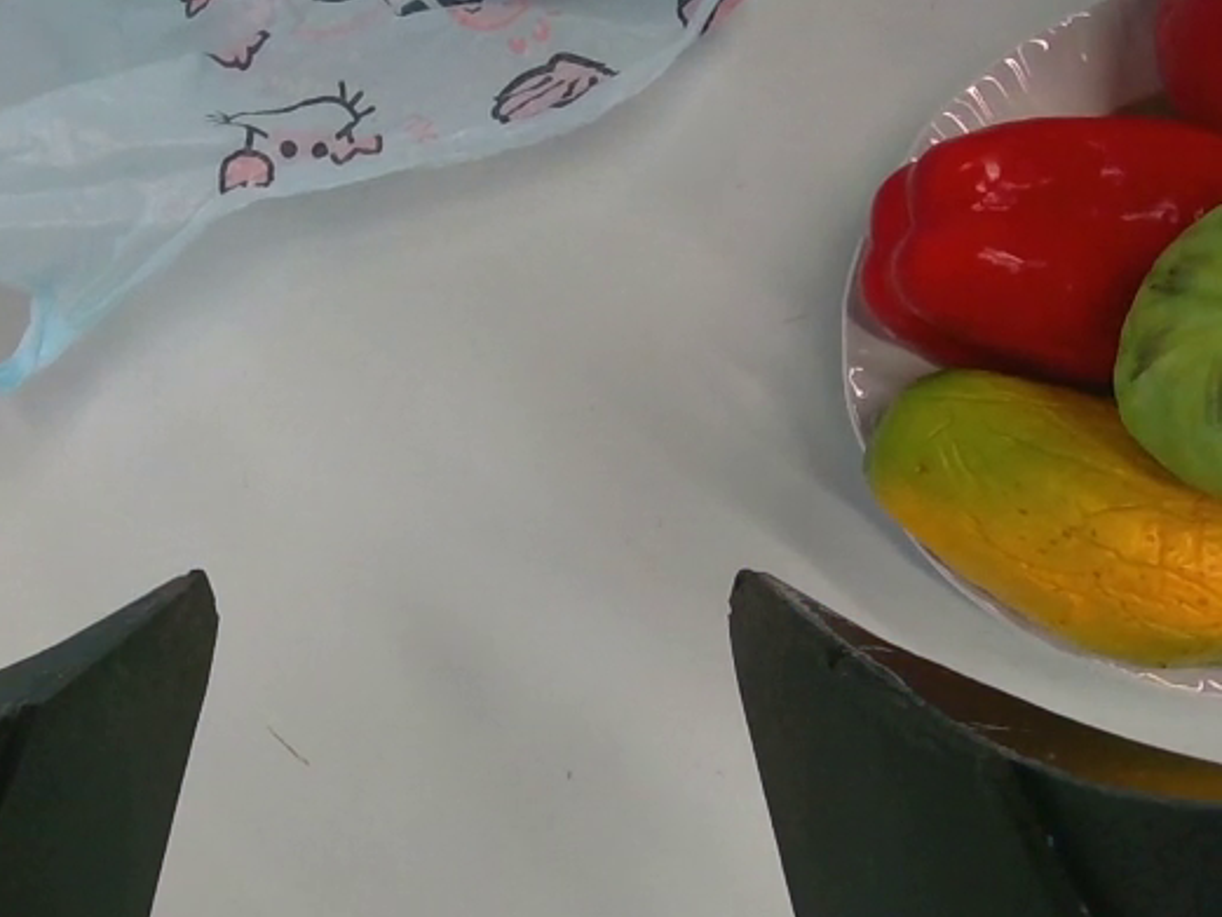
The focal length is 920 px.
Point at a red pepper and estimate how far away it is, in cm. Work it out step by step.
Location: (1016, 240)
Endpoints: (1019, 374), (1061, 117)
Size in pixels = √((1061 - 1019)² + (374 - 117)²) = 260 px
Actual size ≈ 6.5 cm
Distance = focal length · actual size / size in pixels = 920 · 6.5 / 260 = 23.0 cm
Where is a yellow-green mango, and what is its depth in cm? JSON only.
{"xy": [1021, 481], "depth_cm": 22.6}
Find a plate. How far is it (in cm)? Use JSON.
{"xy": [1089, 69], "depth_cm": 26.7}
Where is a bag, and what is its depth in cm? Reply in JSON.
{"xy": [36, 94], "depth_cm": 33.3}
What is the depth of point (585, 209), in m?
0.358
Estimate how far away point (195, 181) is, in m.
0.336
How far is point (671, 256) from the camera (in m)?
0.345
